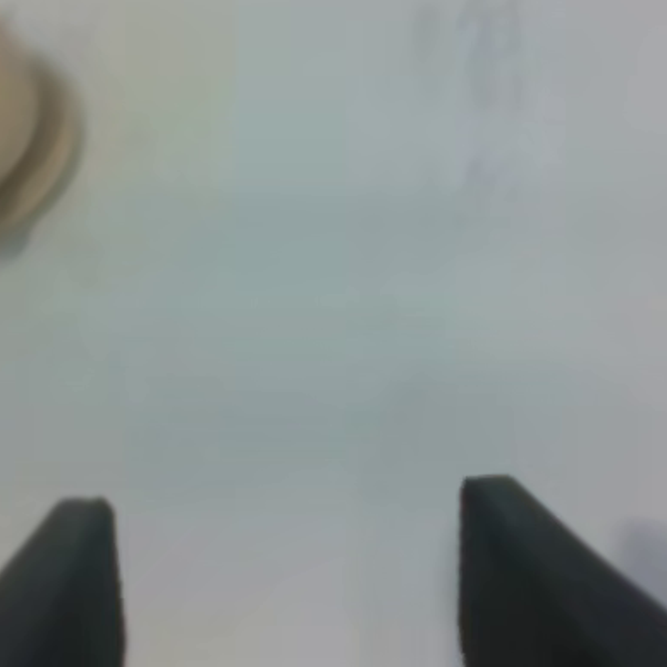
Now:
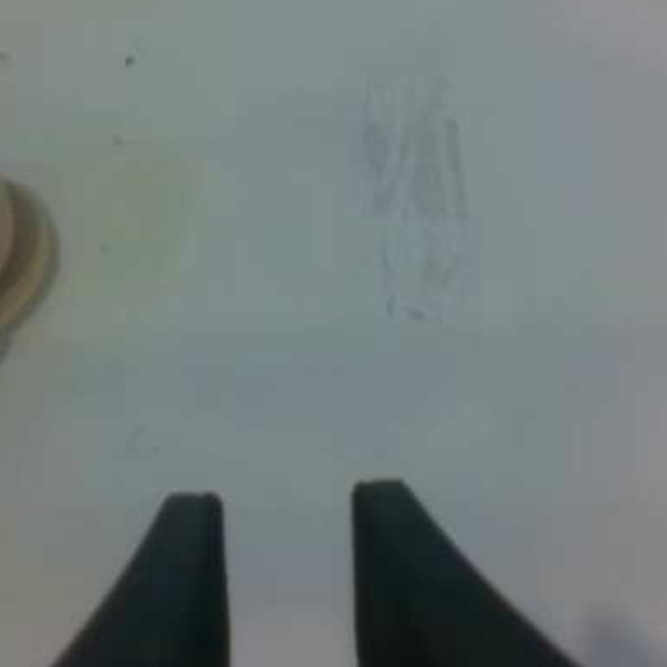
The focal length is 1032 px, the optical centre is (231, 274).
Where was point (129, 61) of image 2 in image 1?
out of view
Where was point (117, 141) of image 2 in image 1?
[150, 15]
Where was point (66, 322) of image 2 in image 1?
[90, 213]
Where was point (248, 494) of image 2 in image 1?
[275, 406]
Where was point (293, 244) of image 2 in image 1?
[334, 138]
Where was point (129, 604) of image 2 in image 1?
on the gripper
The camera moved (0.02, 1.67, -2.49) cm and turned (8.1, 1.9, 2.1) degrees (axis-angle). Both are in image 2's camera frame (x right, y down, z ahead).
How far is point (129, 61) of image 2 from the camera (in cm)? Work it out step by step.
Match in image 1: out of view, so can't triangulate
Estimated depth ≈ 53.7 cm
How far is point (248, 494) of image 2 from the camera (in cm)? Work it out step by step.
Match in image 1: (275, 406)
Lens distortion: small
Without the rotation = (275, 406) rotated by (-8.1, -1.9, -2.1) degrees = (249, 557)
Parallax in y = 557 - 494 = 63 px
Pixels from centre = 557 - 274 = 283 px
Depth = (focal length * move down - pixels from centre * move ahead) / parallax = (1032 * 1.67 - 283 * (-2.49)) / 63 = (1723.44 - (-704.67)) / 63 = 2428.11 / 63 = 38.5 cm
